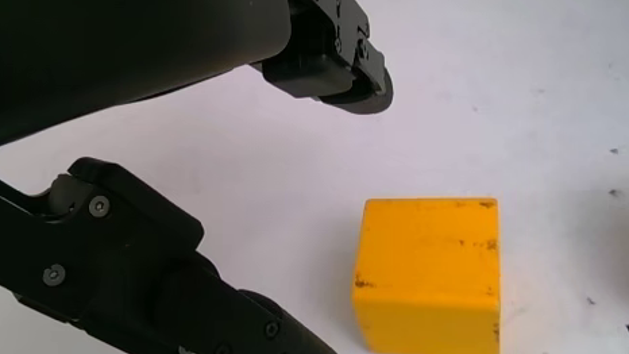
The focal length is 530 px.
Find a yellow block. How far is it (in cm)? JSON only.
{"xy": [429, 277], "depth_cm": 18.9}
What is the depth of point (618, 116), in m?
0.255
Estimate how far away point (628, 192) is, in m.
0.232
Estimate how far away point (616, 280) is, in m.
0.214
